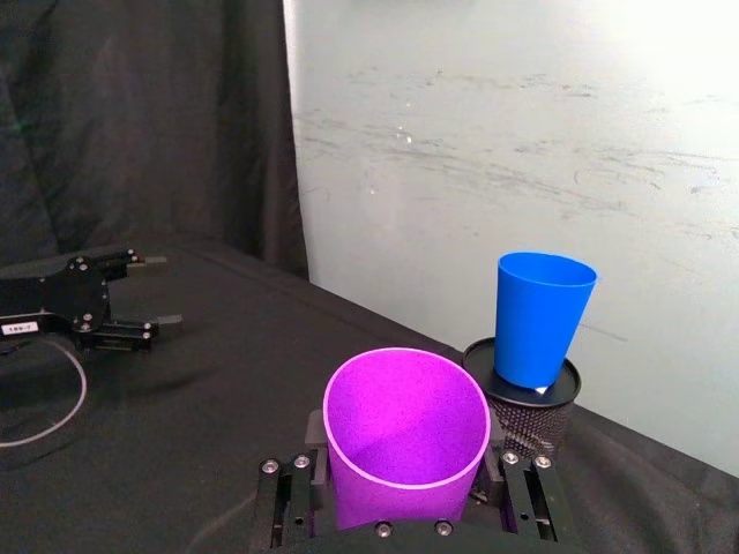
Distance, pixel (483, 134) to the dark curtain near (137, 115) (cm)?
56.6

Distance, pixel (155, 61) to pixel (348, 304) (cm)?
52.0

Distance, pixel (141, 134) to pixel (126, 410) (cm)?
52.9

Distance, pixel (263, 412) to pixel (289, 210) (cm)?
63.7

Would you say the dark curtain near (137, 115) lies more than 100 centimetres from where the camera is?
no

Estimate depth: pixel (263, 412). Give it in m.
0.416

